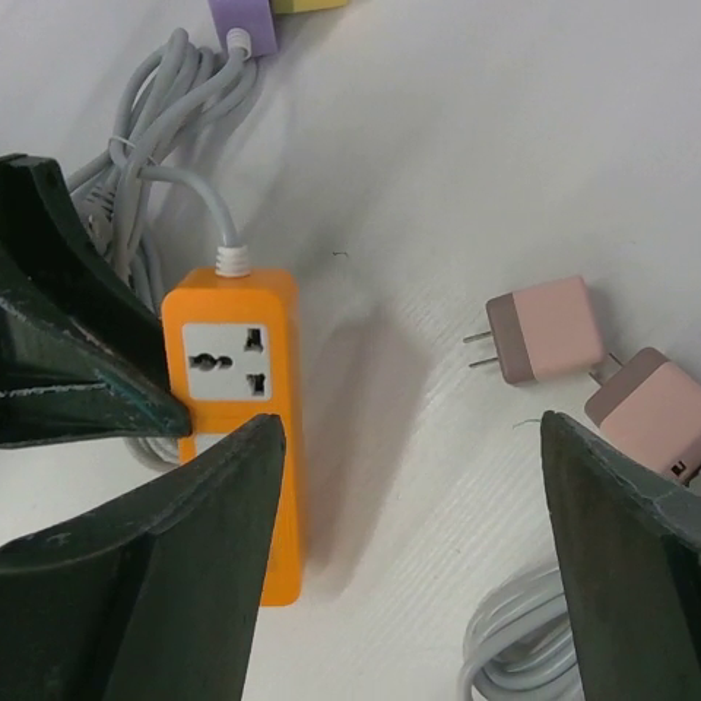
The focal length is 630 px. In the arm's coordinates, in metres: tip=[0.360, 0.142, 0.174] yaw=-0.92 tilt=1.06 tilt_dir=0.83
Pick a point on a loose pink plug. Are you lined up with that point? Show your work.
Loose pink plug: pixel (545, 329)
Spot straight below the gripper: (515, 435)
Gap right in the image: about 0.018 m
Gap up in the image: about 0.047 m
Image right, in the arm's axes = (cos(yaw), sin(yaw)) = (cos(-0.92), sin(-0.92)) = (0.606, -0.796)
Image up, in the arm's axes = (-sin(yaw), cos(yaw)) = (0.796, 0.606)
Move = gap right * image right + gap up * image up = 0.018 * (0.606, -0.796) + 0.047 * (0.796, 0.606) = (0.048, 0.014) m
Goal = tip + move = (0.360, 0.142) + (0.048, 0.014) = (0.408, 0.156) m
Length of the move = sqrt(0.048^2 + 0.014^2) = 0.050 m
Lined up (within 0.02 m)? 0.050 >= 0.02, so no
